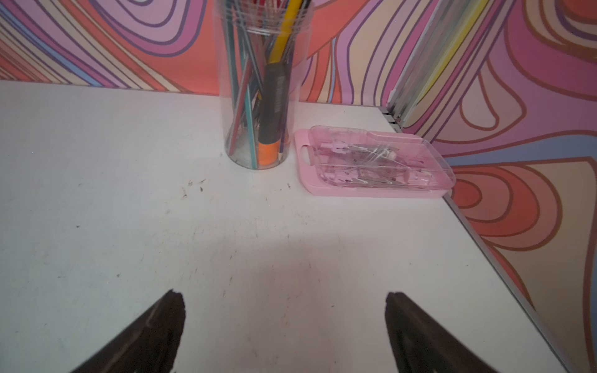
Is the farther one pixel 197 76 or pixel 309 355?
pixel 197 76

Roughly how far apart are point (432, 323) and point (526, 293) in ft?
1.052

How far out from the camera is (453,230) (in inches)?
9.71

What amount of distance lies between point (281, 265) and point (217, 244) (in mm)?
60

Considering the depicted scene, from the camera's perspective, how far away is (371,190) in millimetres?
252

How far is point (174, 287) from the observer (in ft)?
0.534

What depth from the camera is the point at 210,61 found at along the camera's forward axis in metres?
0.347

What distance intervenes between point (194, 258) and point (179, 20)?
12.65 inches

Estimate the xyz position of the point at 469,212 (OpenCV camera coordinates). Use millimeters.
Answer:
(279, 38, 324)

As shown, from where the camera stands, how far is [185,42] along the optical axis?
0.324 meters

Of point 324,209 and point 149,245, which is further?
point 324,209

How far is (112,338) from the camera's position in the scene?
137 mm

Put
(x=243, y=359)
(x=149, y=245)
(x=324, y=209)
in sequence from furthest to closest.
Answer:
(x=324, y=209)
(x=149, y=245)
(x=243, y=359)

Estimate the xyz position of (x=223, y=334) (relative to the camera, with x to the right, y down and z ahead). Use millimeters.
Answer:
(-48, 99, 149)

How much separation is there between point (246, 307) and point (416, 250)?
0.180 metres

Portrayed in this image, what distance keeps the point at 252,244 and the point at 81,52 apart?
38.4 centimetres

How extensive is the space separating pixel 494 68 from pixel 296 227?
0.343 m

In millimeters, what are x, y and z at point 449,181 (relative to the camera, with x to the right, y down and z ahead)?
(203, -6, 266)

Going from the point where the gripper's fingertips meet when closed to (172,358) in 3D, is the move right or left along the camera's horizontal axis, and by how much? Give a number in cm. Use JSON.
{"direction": "left", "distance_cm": 4.9}

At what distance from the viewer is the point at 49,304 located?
0.143 m

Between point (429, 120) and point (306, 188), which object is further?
point (429, 120)

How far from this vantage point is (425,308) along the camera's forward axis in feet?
0.607

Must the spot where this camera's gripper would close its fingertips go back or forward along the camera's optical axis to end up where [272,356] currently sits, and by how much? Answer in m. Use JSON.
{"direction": "forward", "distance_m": 0.051}

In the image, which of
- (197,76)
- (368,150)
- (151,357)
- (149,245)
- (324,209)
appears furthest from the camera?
(197,76)

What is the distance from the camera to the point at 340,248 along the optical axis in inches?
8.20

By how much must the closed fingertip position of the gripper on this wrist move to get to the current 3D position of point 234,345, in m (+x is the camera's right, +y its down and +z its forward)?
(-0.040, 0.054, 0.051)

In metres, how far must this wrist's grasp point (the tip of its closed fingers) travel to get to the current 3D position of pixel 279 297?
0.084
